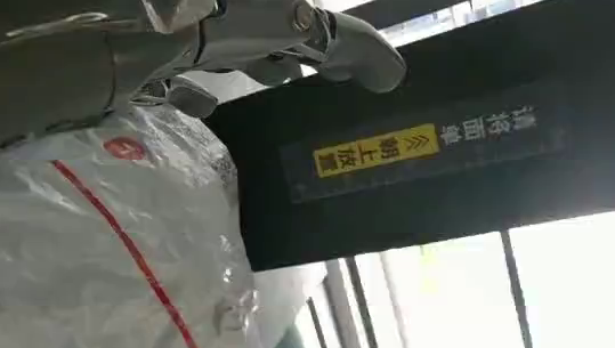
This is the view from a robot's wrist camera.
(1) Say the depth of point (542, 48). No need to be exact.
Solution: It's about 35 cm away.
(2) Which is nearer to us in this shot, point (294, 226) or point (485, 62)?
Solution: Point (485, 62) is closest.
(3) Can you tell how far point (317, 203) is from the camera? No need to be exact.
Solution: It's about 42 cm away.
